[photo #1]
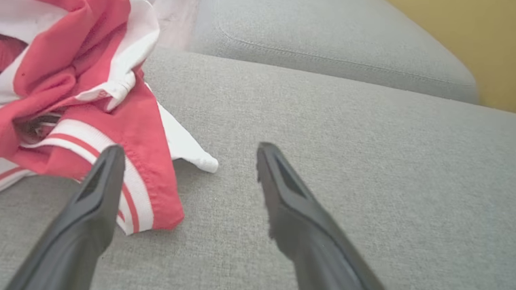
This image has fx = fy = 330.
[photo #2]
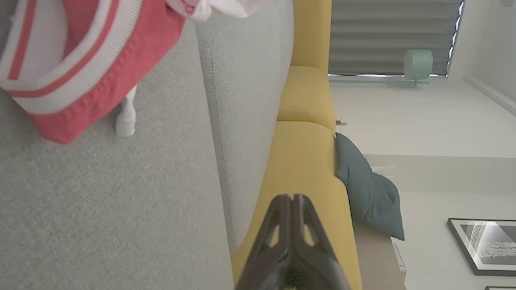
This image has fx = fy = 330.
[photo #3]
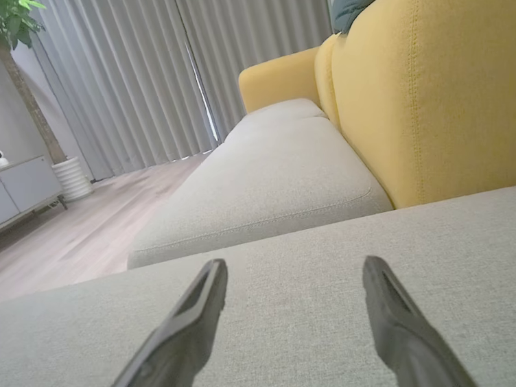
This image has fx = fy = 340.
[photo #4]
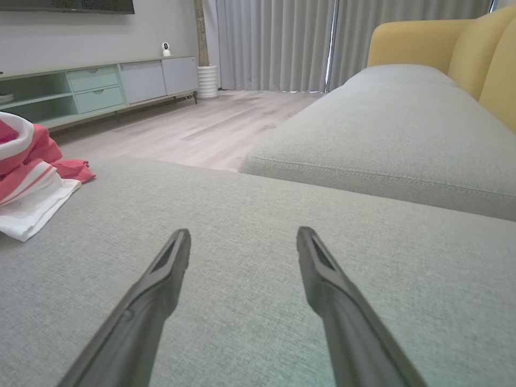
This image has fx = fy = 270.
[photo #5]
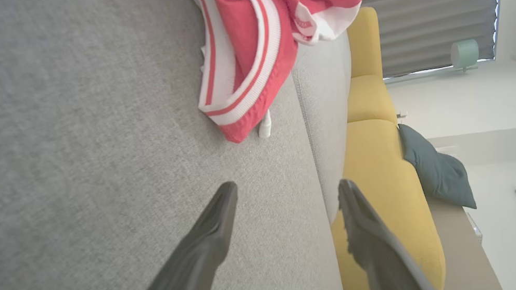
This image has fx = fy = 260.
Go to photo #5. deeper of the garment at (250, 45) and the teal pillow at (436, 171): The teal pillow
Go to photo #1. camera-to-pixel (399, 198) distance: 28.8 centimetres
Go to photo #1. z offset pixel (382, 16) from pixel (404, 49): 13.3 centimetres
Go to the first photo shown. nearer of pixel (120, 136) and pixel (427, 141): Pixel (120, 136)
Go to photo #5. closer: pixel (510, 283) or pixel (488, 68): Pixel (510, 283)
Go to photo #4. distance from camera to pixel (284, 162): 52.3 centimetres
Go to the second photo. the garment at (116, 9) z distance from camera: 13.7 centimetres
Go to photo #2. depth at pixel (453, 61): 356.3 centimetres
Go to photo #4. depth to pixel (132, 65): 224.7 centimetres
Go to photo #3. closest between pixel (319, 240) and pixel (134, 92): Pixel (319, 240)
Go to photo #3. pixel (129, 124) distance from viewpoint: 399.0 centimetres
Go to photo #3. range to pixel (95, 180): 419.9 centimetres
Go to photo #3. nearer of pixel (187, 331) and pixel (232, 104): Pixel (187, 331)
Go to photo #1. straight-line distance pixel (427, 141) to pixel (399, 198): 11.0 centimetres
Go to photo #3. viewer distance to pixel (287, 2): 347.4 centimetres
